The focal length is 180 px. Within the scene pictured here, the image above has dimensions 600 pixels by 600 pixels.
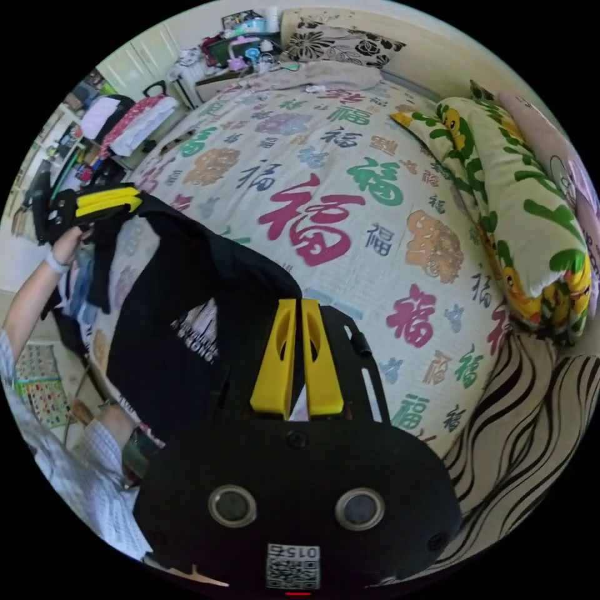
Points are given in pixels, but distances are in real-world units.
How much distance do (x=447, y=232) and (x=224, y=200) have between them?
582 millimetres

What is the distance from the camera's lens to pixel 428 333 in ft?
1.08

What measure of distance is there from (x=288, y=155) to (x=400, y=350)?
1.828ft

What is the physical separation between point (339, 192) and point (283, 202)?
0.13 meters

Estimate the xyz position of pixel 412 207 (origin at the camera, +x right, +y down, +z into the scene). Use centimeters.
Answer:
(28.0, -24.5, 35.1)

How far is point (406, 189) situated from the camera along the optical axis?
0.35 metres

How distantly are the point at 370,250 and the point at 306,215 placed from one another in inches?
6.22

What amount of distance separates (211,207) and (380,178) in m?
0.44

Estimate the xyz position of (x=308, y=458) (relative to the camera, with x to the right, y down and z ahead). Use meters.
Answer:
(0.002, 0.045, 0.040)

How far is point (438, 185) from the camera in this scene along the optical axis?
0.35m

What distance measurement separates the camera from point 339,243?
1.144 feet

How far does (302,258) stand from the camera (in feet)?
1.15

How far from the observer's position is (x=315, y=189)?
0.36 metres

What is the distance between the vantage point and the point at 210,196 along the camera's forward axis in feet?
1.24

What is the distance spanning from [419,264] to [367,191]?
21.0 centimetres

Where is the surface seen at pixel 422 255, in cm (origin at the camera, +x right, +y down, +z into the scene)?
(27.9, -11.5, 34.2)

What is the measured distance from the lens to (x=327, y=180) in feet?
1.19

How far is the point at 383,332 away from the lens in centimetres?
33.4
